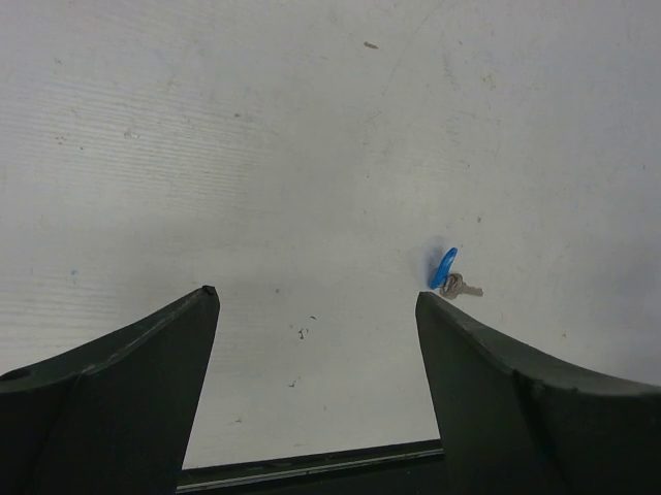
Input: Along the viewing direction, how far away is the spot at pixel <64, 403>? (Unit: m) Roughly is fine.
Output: 0.07 meters.
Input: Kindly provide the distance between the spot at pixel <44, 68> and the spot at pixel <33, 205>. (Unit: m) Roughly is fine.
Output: 0.08 meters.
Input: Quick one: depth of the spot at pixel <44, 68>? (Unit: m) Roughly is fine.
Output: 0.25 meters.
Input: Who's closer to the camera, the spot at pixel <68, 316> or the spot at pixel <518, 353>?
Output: The spot at pixel <518, 353>.
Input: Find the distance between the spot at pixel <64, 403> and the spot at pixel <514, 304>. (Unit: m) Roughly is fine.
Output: 0.43 meters.
